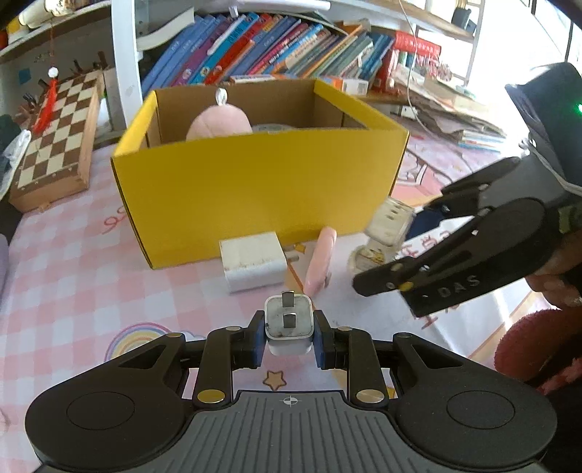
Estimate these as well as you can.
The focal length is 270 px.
What depth does the camera see the spot at x=134, y=50 at? Somewhere near 31.2 cm.
Estimate the camera's range to the spot at x=332, y=223. Its depth is about 25.9 cm.
Find the distance between the yellow cardboard box at x=254, y=189 and the camera. Maybe 20.3 cm.
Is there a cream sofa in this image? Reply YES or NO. NO.
